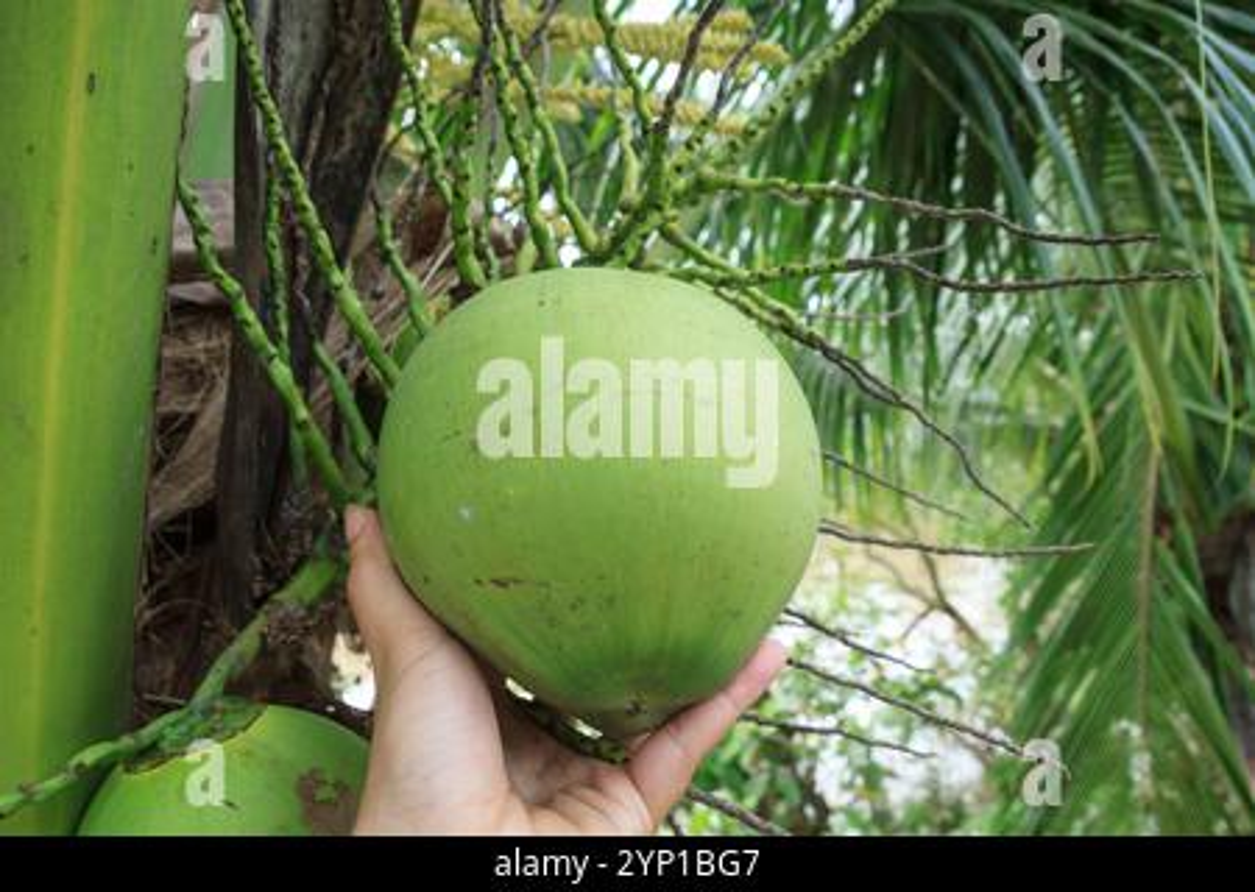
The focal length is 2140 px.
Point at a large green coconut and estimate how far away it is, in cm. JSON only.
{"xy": [603, 486], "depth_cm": 77.5}
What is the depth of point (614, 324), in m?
0.80
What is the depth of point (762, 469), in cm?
80.2
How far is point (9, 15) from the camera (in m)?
0.84
